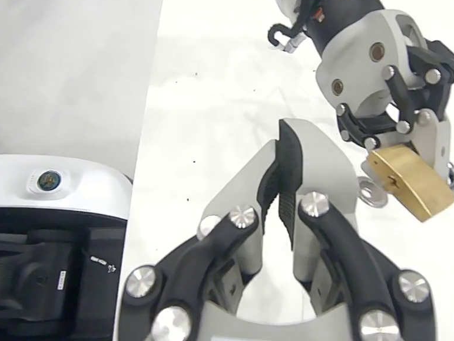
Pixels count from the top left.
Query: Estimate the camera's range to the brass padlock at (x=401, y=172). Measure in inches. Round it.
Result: 6 inches
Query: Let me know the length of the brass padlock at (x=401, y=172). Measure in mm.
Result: 47 millimeters
